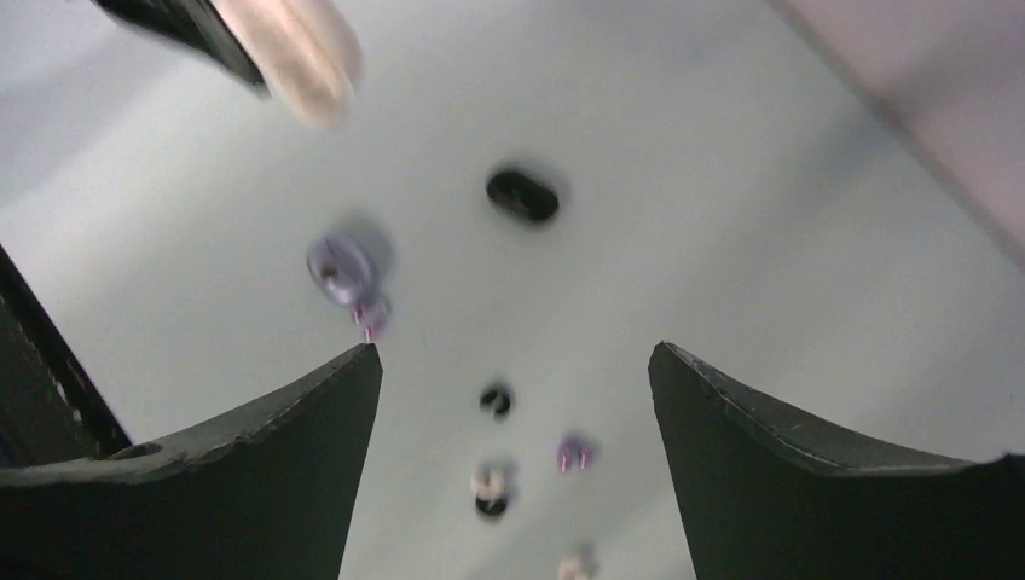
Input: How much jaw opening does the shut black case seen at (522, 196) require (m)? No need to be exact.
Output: 0.03 m
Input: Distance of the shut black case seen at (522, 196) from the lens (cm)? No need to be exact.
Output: 44 cm
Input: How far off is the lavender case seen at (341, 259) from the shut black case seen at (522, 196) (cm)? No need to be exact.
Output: 16 cm
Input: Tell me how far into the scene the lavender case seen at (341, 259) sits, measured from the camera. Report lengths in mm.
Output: 430 mm
